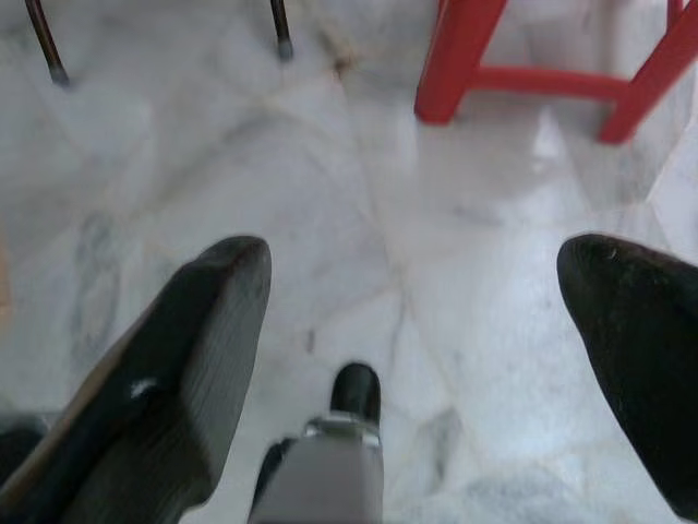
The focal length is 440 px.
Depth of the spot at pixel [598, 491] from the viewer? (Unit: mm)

603 millimetres

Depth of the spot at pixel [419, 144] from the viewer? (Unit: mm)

704 millimetres

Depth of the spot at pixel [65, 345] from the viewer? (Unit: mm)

683 millimetres

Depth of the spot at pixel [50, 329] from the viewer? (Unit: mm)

690 millimetres

